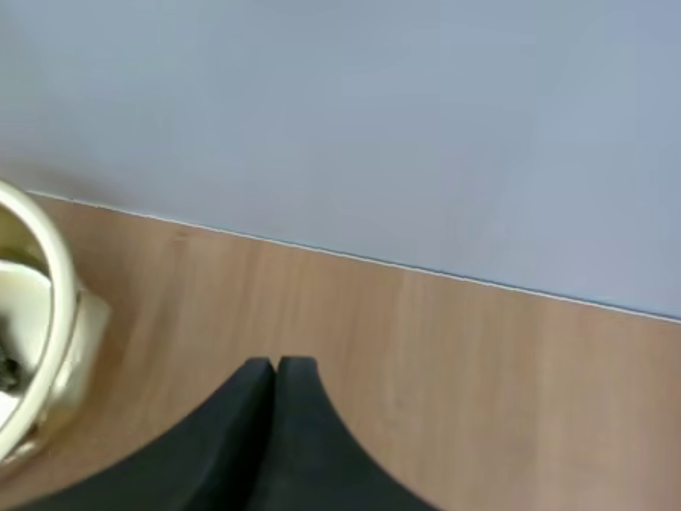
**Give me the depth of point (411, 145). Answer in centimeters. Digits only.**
23.5

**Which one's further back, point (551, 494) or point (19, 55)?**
point (551, 494)

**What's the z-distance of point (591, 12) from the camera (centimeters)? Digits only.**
15.7

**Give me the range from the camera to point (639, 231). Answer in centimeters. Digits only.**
25.7

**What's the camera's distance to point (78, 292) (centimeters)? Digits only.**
26.6

